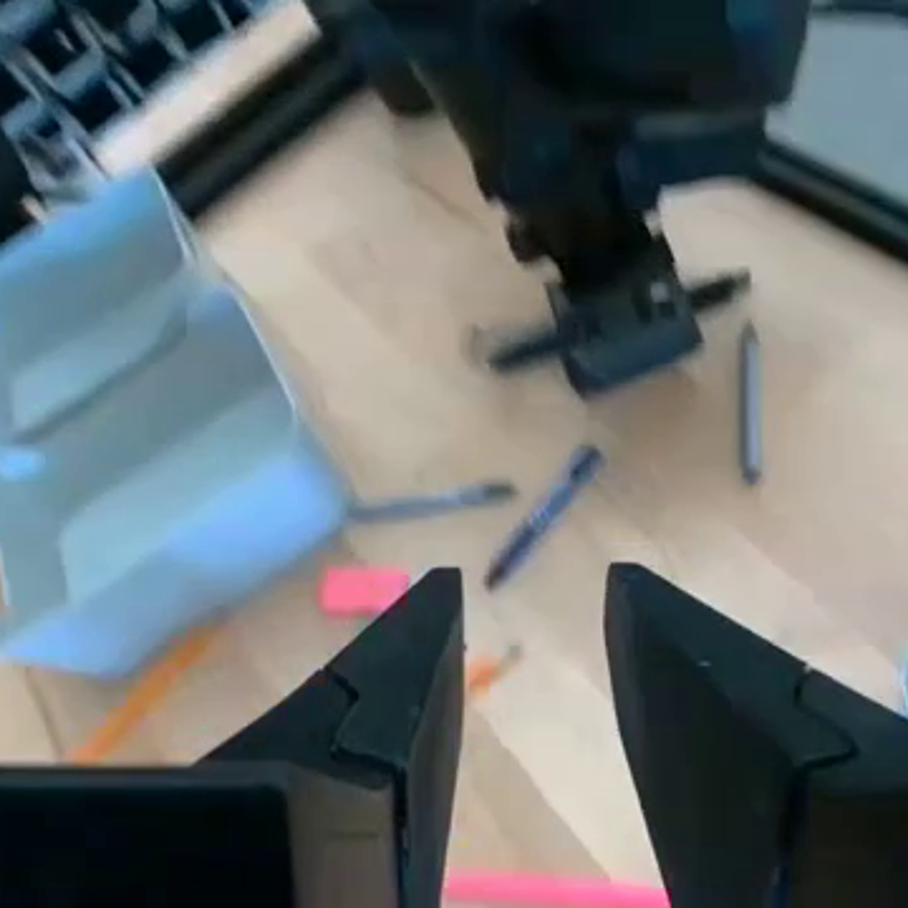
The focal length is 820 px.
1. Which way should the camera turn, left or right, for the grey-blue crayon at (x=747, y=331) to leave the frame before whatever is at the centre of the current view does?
left
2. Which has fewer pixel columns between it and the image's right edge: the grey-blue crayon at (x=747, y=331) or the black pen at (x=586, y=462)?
the grey-blue crayon
